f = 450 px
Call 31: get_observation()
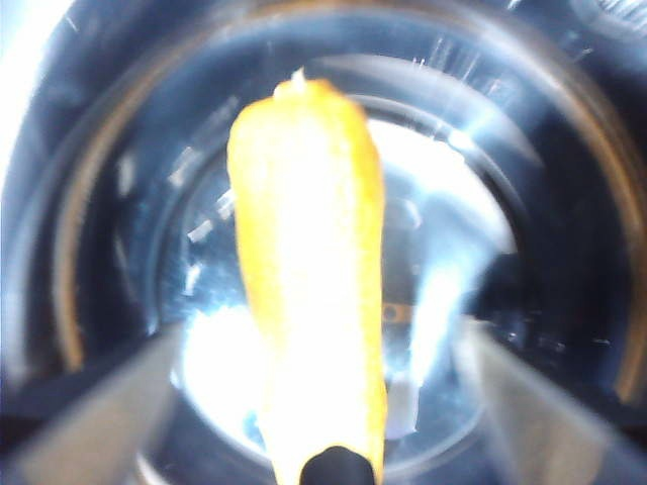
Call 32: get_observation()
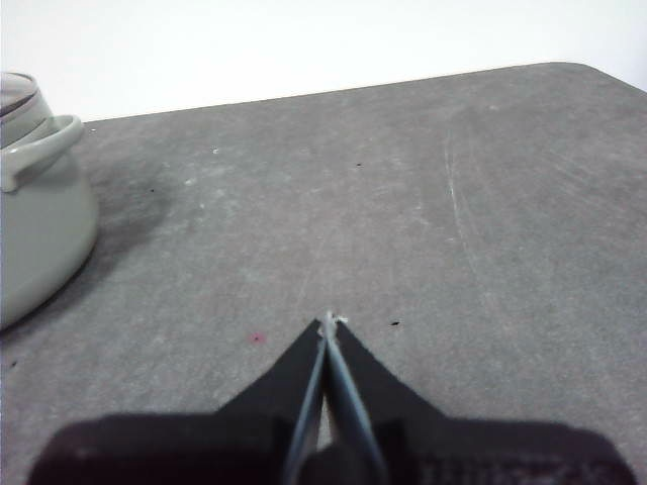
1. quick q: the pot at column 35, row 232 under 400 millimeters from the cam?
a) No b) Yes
b
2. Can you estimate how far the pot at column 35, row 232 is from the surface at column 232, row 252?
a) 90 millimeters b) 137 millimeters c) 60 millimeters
b
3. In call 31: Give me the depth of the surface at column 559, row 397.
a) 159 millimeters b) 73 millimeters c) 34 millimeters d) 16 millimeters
b
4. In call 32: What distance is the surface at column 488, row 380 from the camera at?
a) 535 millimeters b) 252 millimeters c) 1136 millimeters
b
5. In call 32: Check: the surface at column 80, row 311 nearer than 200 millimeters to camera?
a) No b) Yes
a
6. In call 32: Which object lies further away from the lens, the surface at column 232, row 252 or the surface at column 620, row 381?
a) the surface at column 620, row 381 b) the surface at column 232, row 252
b
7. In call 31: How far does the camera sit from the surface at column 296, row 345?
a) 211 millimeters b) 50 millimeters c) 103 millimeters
c
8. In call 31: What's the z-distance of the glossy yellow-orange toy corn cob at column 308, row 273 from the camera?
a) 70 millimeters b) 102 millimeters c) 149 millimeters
b
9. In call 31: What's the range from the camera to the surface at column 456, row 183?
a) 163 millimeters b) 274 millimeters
a
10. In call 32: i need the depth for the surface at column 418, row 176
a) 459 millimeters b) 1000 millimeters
a
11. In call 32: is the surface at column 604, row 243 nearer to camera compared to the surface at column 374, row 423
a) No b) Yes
a
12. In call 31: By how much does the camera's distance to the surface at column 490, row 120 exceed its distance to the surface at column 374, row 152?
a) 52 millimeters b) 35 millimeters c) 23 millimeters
a
